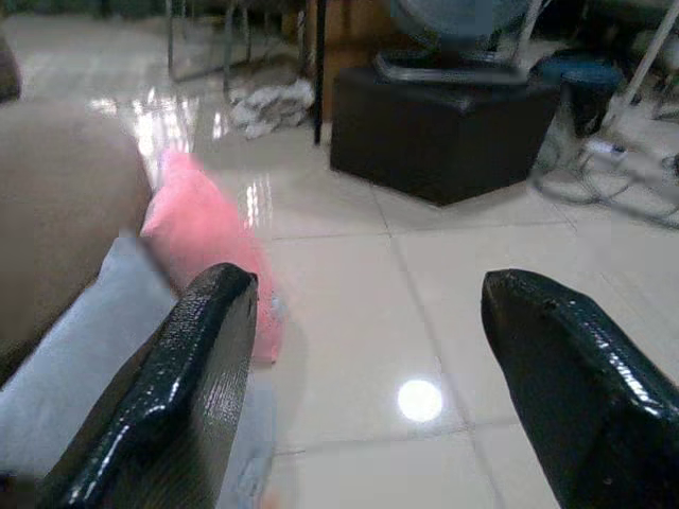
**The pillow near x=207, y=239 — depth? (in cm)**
60.6 centimetres

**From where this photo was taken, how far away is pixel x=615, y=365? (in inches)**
2.4 inches

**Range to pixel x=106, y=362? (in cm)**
40.4 centimetres

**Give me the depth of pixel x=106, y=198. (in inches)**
21.3 inches

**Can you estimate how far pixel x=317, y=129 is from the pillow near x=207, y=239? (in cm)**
84.1 centimetres

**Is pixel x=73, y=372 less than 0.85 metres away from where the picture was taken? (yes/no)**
Yes

